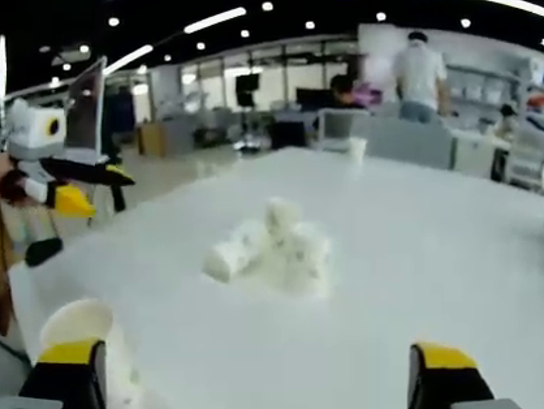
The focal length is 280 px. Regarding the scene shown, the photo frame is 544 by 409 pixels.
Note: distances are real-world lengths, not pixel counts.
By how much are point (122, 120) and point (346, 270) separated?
5939 millimetres

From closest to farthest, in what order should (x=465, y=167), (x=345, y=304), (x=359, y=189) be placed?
(x=345, y=304)
(x=359, y=189)
(x=465, y=167)

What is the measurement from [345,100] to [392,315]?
2.17 metres

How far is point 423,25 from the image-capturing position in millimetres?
3480

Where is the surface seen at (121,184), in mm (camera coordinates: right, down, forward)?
(-213, -32, 352)

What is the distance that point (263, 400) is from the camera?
0.664ft

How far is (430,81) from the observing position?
1.88 m

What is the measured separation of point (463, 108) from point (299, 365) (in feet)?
16.37

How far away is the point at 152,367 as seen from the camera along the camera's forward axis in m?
0.23

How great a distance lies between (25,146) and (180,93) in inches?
228.77

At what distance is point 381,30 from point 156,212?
16.856 feet

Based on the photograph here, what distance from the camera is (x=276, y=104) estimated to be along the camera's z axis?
16.929 ft

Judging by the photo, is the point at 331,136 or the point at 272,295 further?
the point at 331,136

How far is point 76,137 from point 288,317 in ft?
2.44

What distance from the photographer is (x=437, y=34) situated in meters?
3.39

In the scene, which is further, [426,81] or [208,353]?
[426,81]

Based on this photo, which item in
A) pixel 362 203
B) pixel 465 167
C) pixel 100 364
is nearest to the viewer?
pixel 100 364

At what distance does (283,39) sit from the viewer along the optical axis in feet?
16.20

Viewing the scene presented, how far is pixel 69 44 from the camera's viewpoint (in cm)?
342.0

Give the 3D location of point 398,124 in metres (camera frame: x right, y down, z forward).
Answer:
(0.528, -0.338, 1.034)

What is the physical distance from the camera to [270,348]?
10.36 inches

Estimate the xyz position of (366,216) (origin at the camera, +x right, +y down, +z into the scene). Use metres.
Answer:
(0.200, 0.024, 0.562)

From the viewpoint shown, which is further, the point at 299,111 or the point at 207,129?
the point at 207,129
